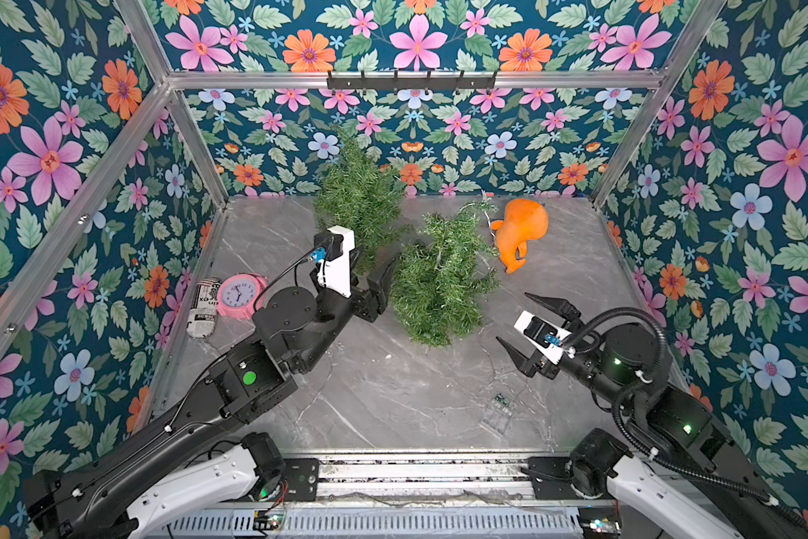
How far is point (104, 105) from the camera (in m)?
0.780
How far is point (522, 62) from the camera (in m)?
0.935
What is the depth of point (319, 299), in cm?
54.0
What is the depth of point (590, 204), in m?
1.242
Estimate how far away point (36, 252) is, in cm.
61.6
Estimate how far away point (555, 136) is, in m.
1.098
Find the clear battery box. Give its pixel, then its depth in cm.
(204, 305), 96.2 cm
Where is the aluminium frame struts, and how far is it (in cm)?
(20, 296), 56.6 cm
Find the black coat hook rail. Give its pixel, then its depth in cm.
(363, 84), 93.7 cm
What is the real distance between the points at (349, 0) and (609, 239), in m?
0.971
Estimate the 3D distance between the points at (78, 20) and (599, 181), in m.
1.327
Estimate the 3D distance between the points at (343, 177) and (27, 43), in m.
0.542
